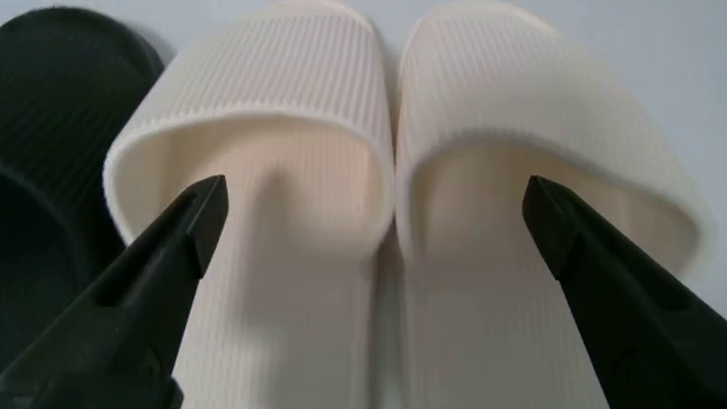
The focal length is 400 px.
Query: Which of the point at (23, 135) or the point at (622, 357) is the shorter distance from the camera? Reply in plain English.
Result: Depth-wise, of the point at (23, 135) and the point at (622, 357), the nearer is the point at (622, 357).
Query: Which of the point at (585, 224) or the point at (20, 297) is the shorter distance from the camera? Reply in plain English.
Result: Depth-wise, of the point at (585, 224) and the point at (20, 297), the nearer is the point at (585, 224).
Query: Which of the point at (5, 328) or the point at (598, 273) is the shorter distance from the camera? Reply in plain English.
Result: Depth-wise, of the point at (5, 328) and the point at (598, 273), the nearer is the point at (598, 273).
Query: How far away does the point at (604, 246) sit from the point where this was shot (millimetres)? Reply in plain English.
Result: The point at (604, 246) lies at roughly 92 mm from the camera.
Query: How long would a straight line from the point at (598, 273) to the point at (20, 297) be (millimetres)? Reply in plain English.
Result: Taking depth into account, the point at (598, 273) and the point at (20, 297) are 203 mm apart.
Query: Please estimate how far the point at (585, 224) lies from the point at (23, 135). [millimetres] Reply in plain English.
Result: The straight-line distance between the point at (585, 224) and the point at (23, 135) is 170 mm.
